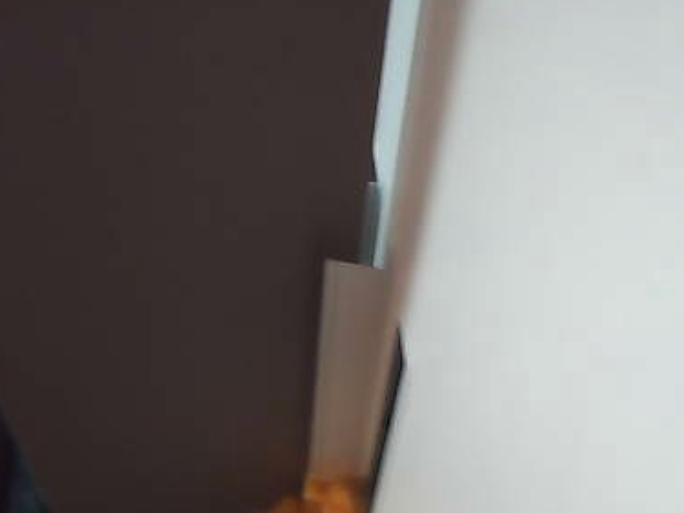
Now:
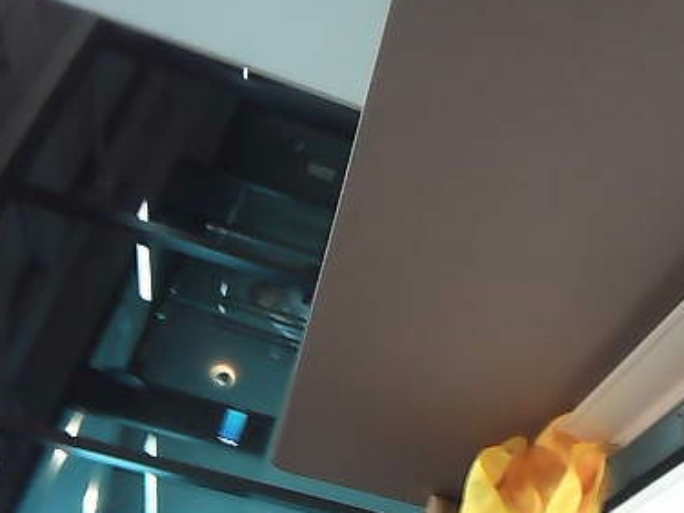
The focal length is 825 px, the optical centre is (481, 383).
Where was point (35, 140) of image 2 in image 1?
out of view
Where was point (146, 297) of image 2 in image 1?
hidden
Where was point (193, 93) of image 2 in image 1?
hidden
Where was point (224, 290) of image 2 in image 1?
hidden
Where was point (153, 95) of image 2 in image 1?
out of view
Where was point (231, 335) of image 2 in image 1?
hidden
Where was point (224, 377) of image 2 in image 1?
out of view
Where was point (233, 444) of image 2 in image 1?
out of view
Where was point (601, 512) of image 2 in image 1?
out of view
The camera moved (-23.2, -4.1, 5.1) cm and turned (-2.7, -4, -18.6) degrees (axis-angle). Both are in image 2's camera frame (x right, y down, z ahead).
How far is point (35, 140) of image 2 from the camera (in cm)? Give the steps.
Same point in image 1: out of view, so can't triangulate
Depth ≈ 372.1 cm
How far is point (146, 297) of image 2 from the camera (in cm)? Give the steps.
Same point in image 1: hidden, so can't triangulate
Depth ≈ 518.8 cm
